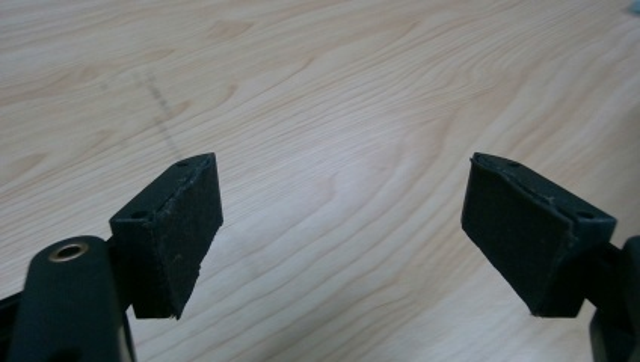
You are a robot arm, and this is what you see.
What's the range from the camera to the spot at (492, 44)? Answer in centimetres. 28.2
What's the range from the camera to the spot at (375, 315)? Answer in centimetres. 14.9
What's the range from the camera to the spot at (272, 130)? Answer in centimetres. 20.5
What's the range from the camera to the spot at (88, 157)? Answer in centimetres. 18.1
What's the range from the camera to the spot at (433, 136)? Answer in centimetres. 21.5
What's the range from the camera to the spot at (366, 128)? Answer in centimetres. 21.3
